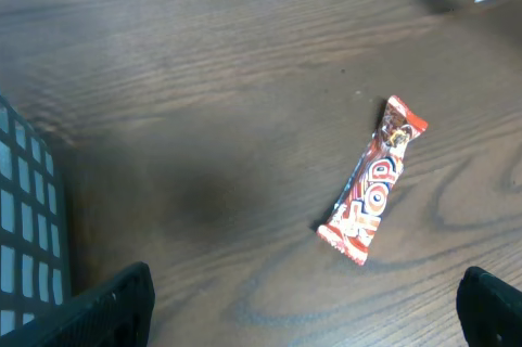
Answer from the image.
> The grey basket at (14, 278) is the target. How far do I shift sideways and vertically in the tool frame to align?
left by 16.8 cm and down by 7.6 cm
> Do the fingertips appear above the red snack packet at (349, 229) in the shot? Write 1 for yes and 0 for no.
0
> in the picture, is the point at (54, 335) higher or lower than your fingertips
lower
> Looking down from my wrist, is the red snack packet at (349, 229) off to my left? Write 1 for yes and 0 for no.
0
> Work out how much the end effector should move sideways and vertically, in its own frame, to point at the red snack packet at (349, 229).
right by 4.1 cm and down by 13.7 cm
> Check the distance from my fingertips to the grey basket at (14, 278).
roughly 20.1 cm
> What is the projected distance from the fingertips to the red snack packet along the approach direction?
roughly 20.6 cm
